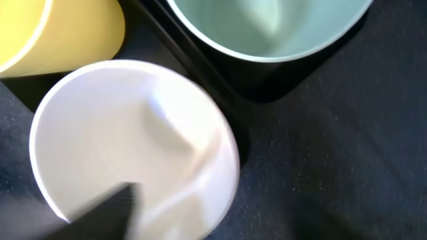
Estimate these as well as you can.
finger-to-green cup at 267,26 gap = 4.9 inches
